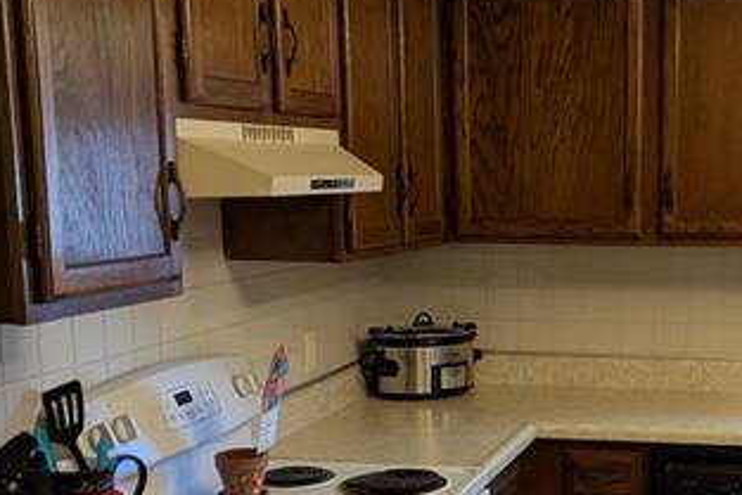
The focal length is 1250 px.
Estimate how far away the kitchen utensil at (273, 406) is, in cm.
284.0
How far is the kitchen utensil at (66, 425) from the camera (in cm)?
220.3
